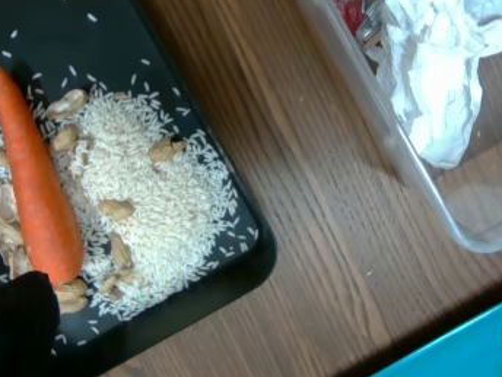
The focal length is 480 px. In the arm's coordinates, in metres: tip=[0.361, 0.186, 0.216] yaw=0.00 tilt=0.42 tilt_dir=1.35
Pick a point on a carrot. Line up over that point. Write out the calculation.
Carrot: at (45, 215)
Going straight down, the gripper lands at: (249, 168)
Gap right in the picture ≈ -0.121 m
Gap up in the picture ≈ -0.026 m
Picture right, in the arm's axes = (cos(yaw), sin(yaw)) = (cos(0.00), sin(0.00)) = (1.000, 0.000)
Picture up, in the arm's axes = (-sin(yaw), cos(yaw)) = (0.000, 1.000)
Move = gap right × picture right + gap up × picture up = -0.121 × (1.000, 0.000) + (-0.026) × (0.000, 1.000) = (-0.121, -0.026) m
New position = tip + move = (0.361, 0.186) + (-0.121, -0.026) = (0.240, 0.160) m
Distance to move = √((-0.121)² + (-0.026)²) = 0.124 m
Lined up before the move (within 0.02 m)? 0.124 ≥ 0.02, so no
